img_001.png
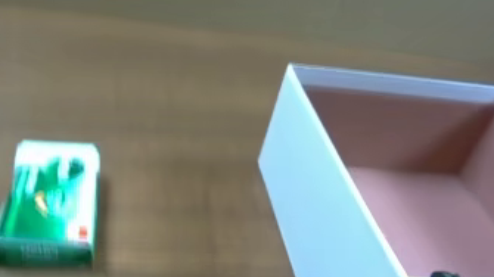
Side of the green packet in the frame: left.
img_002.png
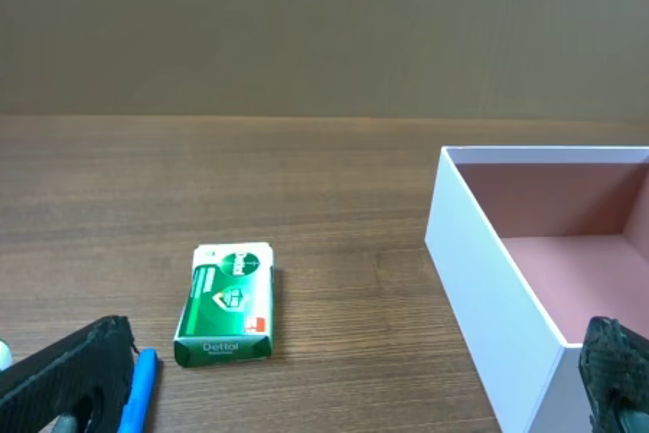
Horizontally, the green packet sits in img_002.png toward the left.
